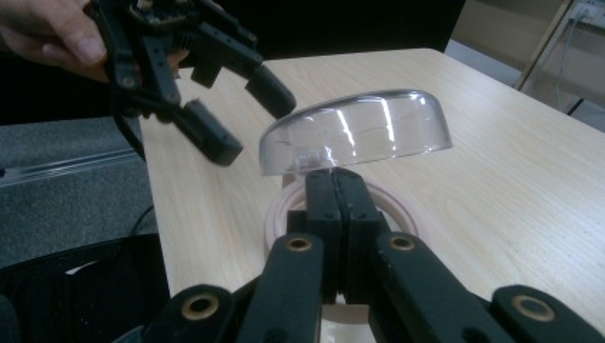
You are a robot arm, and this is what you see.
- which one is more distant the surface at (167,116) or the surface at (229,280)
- The surface at (229,280)
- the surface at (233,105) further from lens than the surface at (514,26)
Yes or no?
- No
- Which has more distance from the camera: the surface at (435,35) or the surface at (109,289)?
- The surface at (435,35)
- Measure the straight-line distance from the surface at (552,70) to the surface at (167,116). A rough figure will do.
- Around 180 centimeters
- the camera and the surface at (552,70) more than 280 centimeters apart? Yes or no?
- No
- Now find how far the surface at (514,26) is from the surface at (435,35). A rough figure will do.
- Around 49 centimeters
